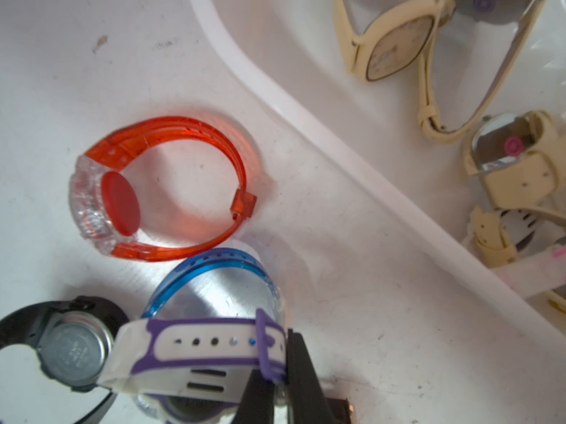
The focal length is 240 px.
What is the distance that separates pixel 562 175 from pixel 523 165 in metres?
0.01

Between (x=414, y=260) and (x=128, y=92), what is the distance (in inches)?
7.10

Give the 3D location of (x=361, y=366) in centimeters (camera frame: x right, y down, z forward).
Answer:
(4.7, 8.5, 14.0)

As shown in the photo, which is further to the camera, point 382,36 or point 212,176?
point 212,176

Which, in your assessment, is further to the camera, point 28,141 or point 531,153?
point 28,141

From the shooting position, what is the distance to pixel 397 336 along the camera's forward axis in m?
0.14

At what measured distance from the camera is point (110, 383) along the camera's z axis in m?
0.08

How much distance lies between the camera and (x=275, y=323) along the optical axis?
3.23 inches

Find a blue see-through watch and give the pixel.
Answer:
(213,271)

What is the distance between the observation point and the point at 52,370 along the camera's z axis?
12.6 cm

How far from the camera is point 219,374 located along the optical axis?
0.257 ft

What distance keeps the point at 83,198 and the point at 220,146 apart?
6.3cm

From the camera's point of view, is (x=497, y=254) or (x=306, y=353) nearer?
(x=306, y=353)

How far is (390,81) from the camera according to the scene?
13.0 cm

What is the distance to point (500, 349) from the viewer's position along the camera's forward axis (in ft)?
0.46

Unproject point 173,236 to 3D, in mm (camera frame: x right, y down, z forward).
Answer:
(-61, 13, 133)

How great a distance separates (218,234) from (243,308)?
42mm

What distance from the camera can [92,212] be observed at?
10.1 centimetres
